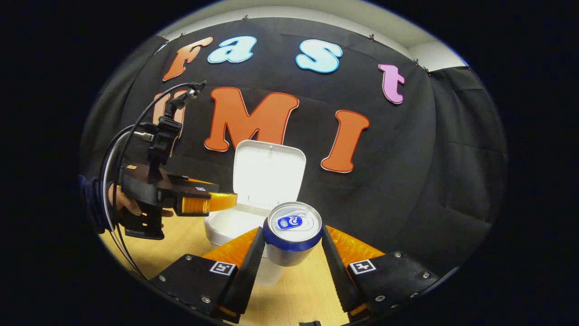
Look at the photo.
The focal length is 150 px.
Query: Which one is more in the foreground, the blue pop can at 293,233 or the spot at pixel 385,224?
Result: blue pop can at 293,233
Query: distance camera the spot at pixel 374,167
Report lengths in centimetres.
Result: 60.4
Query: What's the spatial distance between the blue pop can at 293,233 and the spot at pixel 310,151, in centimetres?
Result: 47.3
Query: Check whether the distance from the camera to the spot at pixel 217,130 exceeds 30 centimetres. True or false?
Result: true
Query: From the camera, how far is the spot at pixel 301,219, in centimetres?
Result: 13.0
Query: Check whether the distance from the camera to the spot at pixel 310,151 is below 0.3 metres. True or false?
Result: false
